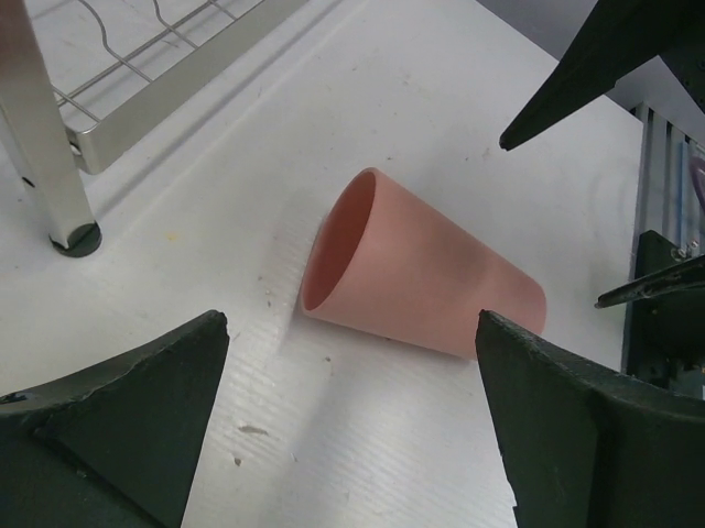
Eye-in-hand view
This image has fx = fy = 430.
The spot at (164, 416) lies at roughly ten centimetres from the camera.
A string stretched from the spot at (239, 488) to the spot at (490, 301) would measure sixteen centimetres.
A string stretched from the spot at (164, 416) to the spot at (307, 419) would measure fifteen centimetres.
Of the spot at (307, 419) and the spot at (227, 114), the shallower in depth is the spot at (307, 419).
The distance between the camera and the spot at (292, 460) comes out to twenty-three centimetres.
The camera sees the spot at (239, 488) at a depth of twenty-one centimetres.
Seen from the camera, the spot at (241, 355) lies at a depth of twenty-four centimetres.
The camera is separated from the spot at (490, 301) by twenty-three centimetres.
